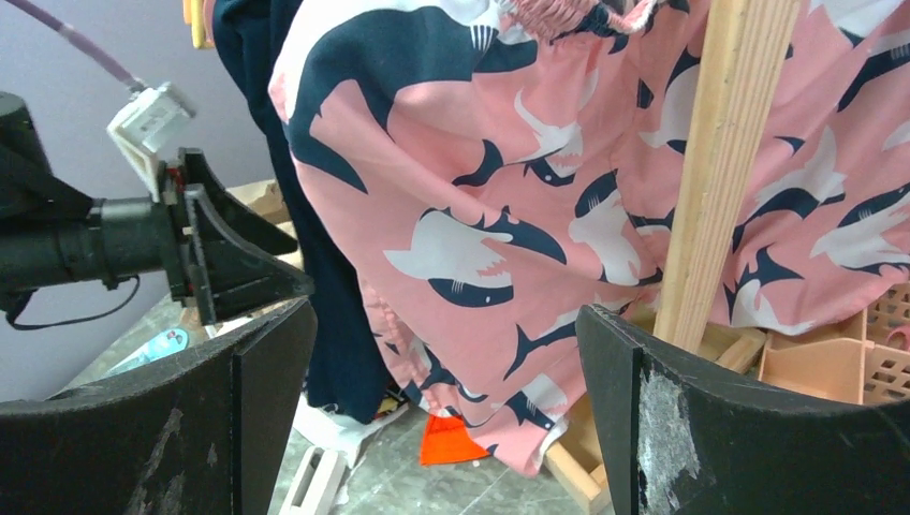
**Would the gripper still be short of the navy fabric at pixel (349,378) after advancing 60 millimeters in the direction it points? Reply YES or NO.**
YES

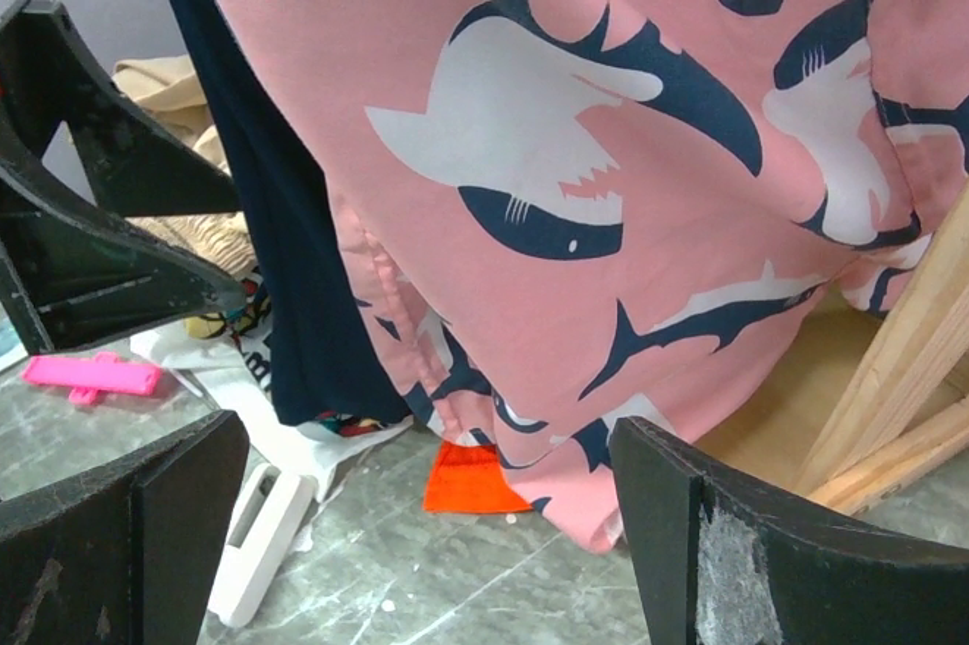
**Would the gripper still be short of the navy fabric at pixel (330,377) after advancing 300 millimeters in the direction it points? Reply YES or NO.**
NO

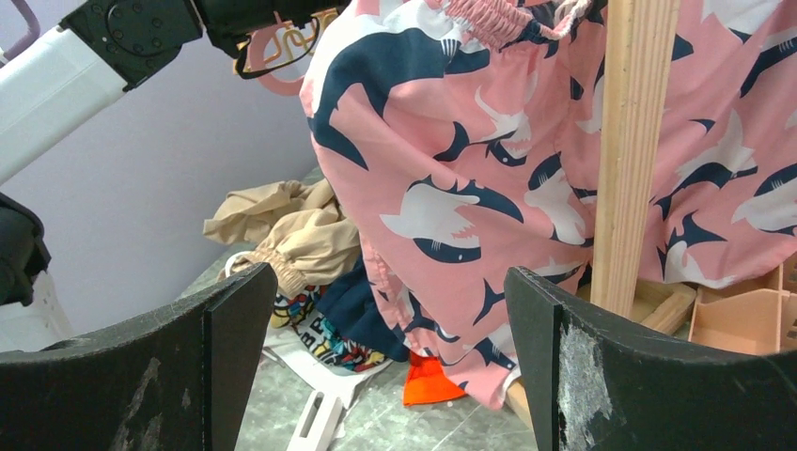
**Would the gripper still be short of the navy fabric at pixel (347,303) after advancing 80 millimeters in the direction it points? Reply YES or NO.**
YES

